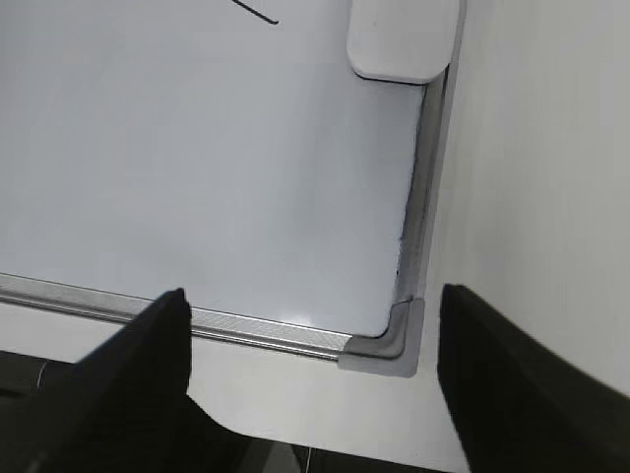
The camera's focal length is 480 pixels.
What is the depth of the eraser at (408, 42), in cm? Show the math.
Real span: about 6.5 cm
Endpoints: (346, 42), (453, 42)
Apparent span = 453 - 346 = 107 px
Distance from the camera = focal length * real span / apparent span = 480 * 6.5 / 107 = 29.2 cm
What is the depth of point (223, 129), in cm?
31.4
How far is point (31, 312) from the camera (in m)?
0.317
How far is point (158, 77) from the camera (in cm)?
31.8
